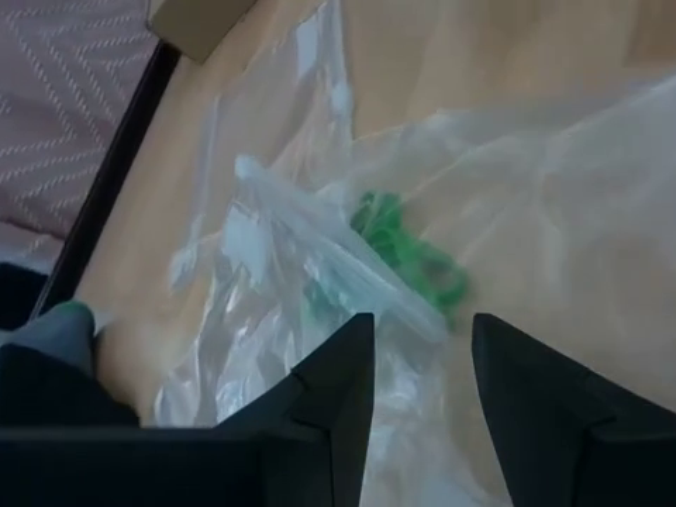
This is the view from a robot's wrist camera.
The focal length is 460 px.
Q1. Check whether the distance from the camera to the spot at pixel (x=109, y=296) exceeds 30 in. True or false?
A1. False.

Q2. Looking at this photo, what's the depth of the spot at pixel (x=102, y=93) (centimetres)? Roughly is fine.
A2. 100 cm.

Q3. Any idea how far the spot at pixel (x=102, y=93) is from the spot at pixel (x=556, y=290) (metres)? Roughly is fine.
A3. 1.09 m.

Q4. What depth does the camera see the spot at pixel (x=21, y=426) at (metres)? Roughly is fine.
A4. 0.27 m.

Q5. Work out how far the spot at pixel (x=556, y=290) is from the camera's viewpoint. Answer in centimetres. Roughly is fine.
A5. 12 cm.

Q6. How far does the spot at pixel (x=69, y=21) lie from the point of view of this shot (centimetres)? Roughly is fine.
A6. 97 cm.

